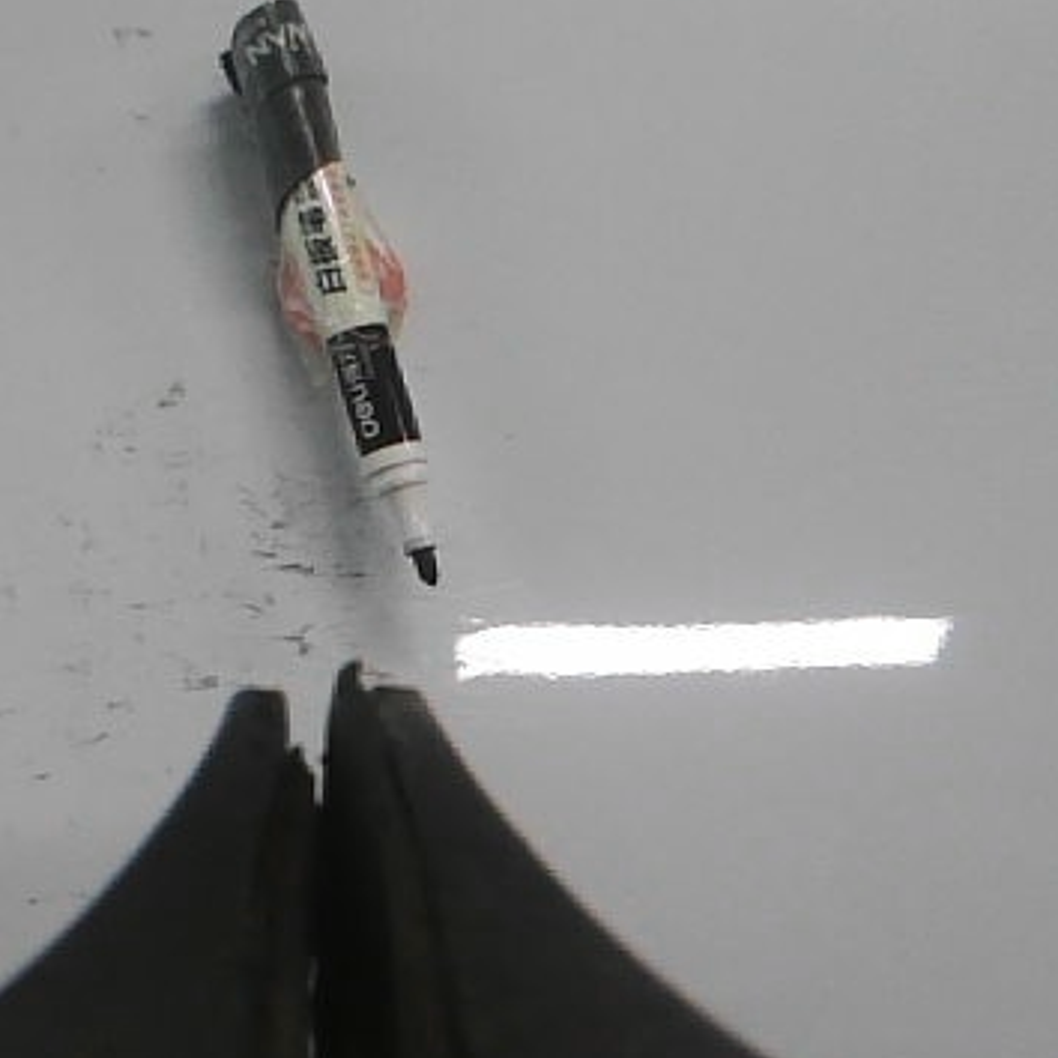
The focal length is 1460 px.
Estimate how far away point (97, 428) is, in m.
0.346
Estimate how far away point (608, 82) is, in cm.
35.8
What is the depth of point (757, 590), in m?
0.334
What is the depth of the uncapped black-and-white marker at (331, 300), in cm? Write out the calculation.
Physical size ≈ 2.9 cm
Endpoints: (284, 318), (402, 274)
Size in pixels = √((402 − 284)² + (318 − 274)²) = 126 px
Distance = focal length × physical size / size in pixels = 1460 × 2.9 / 126 = 33.6 cm
